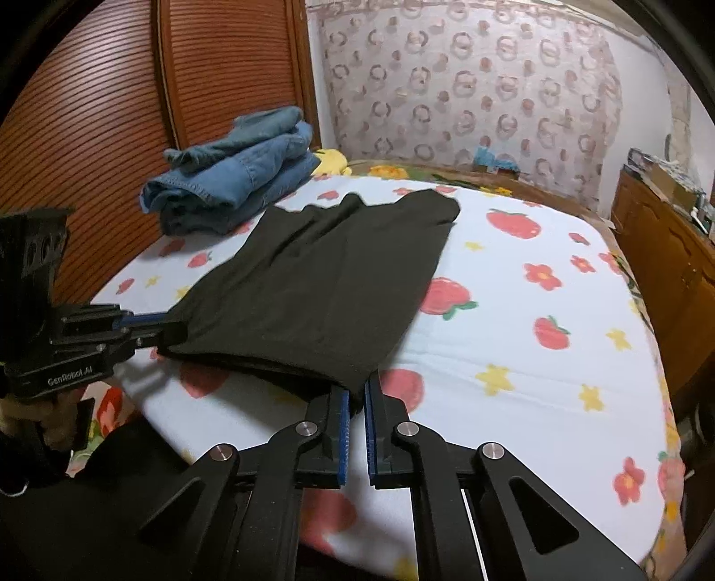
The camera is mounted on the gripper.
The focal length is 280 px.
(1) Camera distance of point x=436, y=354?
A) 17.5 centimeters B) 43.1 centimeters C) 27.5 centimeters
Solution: A
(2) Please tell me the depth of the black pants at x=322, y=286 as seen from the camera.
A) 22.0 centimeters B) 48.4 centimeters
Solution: A
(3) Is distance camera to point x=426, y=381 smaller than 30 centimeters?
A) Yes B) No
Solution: A
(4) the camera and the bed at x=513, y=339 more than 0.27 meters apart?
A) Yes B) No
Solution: B
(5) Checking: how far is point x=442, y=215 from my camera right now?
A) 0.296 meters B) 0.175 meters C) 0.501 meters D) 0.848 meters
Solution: A
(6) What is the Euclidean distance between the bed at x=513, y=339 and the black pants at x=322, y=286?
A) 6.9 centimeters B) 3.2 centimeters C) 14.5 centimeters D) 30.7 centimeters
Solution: C
